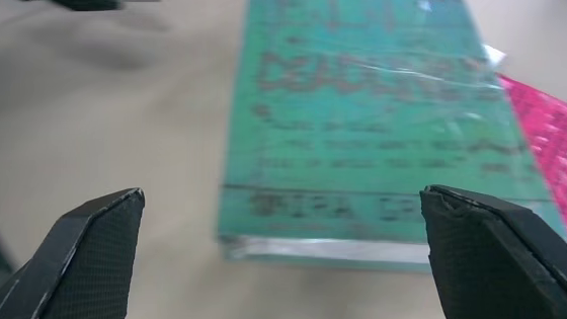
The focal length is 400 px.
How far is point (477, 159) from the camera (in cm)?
20.3
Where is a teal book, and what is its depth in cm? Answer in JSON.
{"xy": [370, 98], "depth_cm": 22.4}
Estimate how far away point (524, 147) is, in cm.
21.1
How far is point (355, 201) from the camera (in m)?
0.190
